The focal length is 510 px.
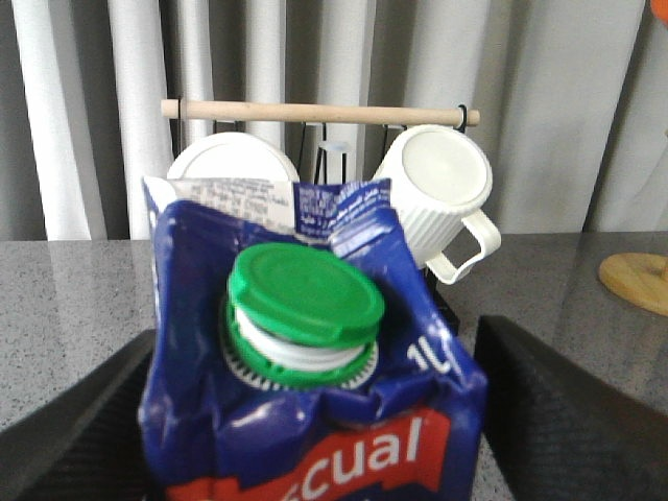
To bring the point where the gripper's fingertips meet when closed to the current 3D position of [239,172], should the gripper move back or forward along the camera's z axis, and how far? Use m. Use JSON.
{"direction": "forward", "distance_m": 0.210}

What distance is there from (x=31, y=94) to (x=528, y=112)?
0.528 metres

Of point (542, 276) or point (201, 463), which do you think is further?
point (542, 276)

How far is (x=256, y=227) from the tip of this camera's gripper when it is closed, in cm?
3.8

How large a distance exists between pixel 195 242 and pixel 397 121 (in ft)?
1.066

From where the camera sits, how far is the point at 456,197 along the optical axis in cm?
34.8

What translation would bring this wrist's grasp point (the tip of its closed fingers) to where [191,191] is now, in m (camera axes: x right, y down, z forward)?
(-0.033, -0.042, 0.004)

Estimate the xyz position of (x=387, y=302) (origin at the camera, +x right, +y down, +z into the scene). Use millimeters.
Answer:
(12, 15, 109)

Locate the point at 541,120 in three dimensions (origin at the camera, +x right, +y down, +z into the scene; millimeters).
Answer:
(242, -127, 604)

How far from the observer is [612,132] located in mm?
642

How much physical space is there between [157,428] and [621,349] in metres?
0.441

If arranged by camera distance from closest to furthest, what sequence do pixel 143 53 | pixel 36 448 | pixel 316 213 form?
pixel 36 448 → pixel 316 213 → pixel 143 53

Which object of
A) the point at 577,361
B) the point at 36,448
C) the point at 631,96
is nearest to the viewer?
the point at 36,448

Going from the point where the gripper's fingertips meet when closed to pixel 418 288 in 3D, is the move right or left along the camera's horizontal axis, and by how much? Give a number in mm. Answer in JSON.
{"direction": "right", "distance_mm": 18}

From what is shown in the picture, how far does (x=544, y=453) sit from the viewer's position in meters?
0.085

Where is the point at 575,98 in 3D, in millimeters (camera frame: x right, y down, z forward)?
(274, -148, 588)

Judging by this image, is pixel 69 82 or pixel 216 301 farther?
pixel 69 82

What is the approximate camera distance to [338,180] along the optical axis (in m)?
0.412

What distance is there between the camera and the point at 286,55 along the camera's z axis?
1.763ft

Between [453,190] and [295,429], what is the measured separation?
0.936 feet

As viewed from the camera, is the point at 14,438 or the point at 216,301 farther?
the point at 216,301

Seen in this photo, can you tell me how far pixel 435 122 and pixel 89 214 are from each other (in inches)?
14.92

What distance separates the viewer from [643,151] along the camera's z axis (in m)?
0.634

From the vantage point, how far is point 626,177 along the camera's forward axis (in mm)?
649

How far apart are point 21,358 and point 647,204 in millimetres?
702

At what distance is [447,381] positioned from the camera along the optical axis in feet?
0.303

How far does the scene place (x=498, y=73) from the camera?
0.611 meters
